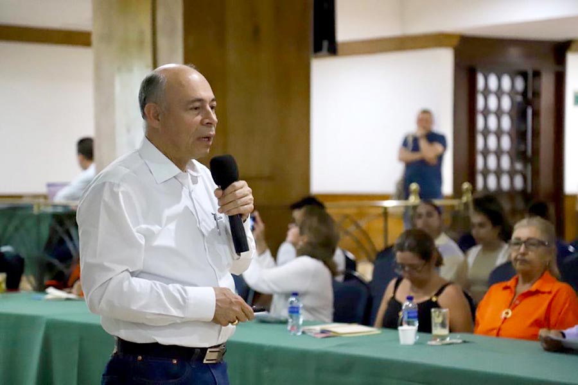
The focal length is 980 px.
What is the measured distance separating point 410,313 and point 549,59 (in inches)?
404

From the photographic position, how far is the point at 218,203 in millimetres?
2471

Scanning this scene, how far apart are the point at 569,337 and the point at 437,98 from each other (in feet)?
30.8

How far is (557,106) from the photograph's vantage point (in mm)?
13602

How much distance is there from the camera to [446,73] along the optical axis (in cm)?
1262

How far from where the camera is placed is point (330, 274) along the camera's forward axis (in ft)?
17.2

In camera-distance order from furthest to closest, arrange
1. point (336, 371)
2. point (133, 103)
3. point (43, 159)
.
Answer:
1. point (43, 159)
2. point (133, 103)
3. point (336, 371)

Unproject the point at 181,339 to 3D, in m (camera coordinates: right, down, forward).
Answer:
(-0.26, 0.36, 2.37)

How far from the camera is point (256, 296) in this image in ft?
19.2

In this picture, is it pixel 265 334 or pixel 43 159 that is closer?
pixel 265 334

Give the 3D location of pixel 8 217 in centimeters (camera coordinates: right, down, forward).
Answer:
(-243, 22, 844)

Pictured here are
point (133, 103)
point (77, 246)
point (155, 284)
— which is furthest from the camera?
point (77, 246)

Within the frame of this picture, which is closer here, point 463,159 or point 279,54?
point 279,54

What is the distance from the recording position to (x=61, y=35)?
12766 mm

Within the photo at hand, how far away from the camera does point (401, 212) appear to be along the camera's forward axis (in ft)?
40.5

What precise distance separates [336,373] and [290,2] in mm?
3635

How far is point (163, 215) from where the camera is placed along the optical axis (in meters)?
2.36

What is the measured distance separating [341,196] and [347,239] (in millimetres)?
1089

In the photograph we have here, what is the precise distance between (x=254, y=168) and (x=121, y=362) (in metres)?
4.11

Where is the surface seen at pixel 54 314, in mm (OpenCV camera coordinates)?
(-1084, 565, 4504)

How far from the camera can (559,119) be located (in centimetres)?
1363

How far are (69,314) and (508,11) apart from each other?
27.9 feet

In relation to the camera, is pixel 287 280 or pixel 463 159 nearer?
pixel 287 280
